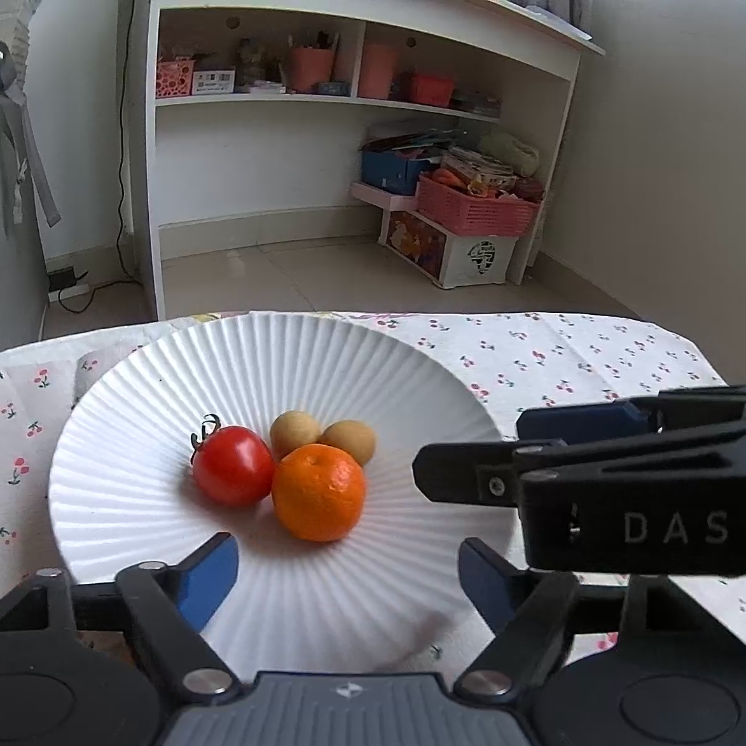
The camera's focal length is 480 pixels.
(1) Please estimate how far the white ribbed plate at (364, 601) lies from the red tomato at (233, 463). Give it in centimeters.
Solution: About 8.5 cm, straight-line.
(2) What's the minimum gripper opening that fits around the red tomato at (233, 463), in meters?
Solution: Roughly 0.037 m.
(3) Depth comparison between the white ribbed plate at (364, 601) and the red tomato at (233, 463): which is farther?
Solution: Farther: the red tomato
